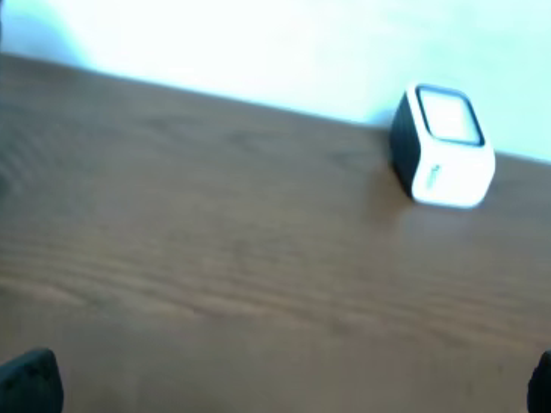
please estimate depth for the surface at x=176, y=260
Approximately 36.0cm
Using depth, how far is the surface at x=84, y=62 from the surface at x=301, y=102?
Approximately 25.8cm
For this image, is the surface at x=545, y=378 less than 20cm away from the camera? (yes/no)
Yes
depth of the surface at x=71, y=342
Approximately 28.8cm
